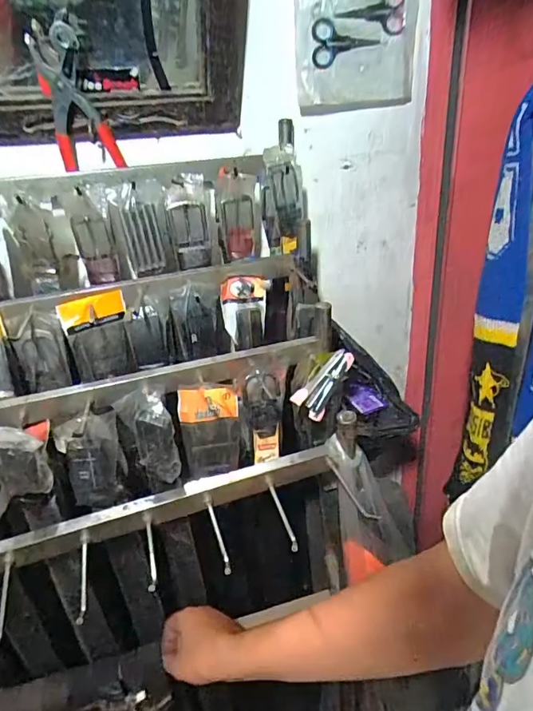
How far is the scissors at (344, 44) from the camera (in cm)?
68.8
